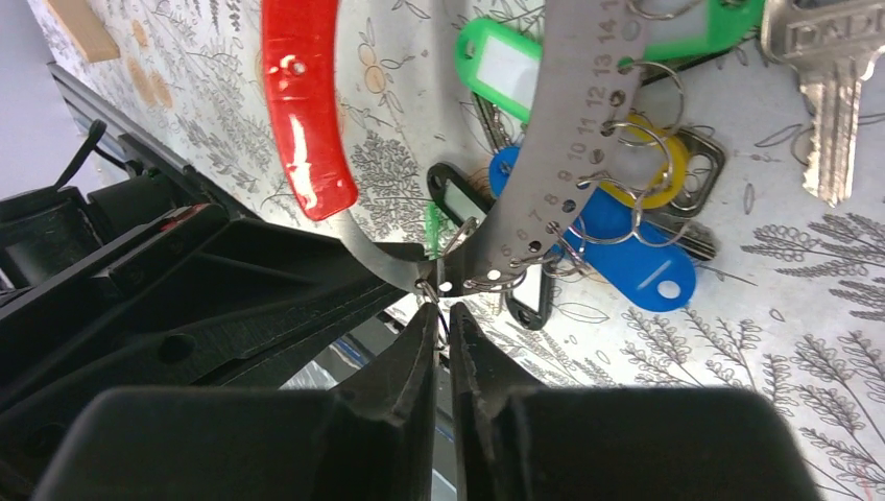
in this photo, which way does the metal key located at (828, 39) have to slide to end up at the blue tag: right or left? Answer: left
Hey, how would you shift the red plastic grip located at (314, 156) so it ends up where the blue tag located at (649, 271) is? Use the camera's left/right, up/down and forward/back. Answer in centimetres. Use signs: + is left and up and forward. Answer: (-9.5, -3.1, 1.4)
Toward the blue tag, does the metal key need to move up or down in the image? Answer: down
